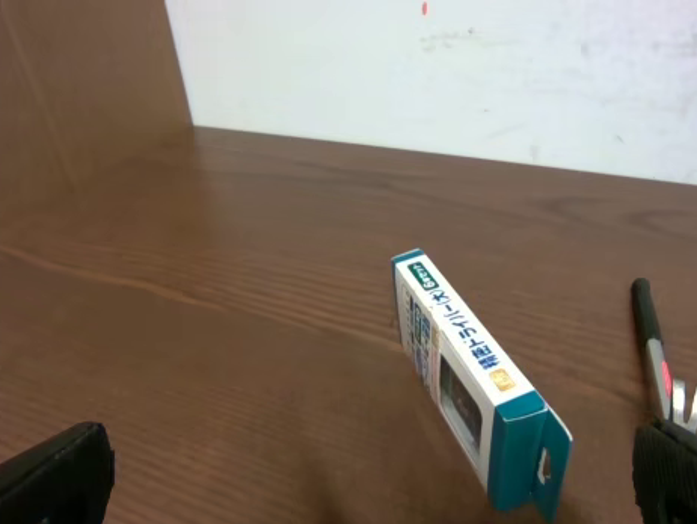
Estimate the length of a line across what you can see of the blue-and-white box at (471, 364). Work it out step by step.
True size ≈ 15.7 cm
Opposite edges: (407, 253), (555, 511)
Size in pixels = √((555 - 407)² + (511 - 253)²) = 297 px
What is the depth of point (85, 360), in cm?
34.0
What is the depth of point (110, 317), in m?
0.376
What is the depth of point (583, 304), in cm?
38.3
